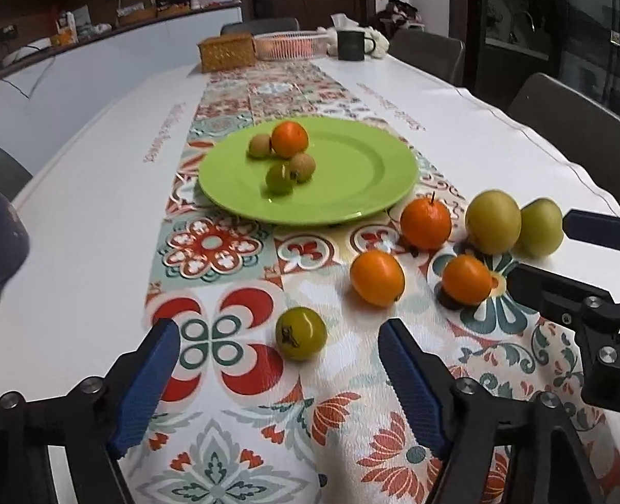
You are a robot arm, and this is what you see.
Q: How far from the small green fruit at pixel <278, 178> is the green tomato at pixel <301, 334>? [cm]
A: About 15.3 centimeters, straight-line.
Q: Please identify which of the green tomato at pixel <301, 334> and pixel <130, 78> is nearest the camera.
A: The green tomato at pixel <301, 334> is closer.
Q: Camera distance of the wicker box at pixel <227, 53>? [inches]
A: Estimated at 29.8 inches.
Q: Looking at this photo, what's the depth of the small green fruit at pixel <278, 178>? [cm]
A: About 26.9 centimeters from the camera.
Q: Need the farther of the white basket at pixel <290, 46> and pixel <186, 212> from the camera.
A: Farther: the white basket at pixel <290, 46>
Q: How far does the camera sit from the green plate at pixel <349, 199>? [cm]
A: It's roughly 26.9 centimeters from the lens.
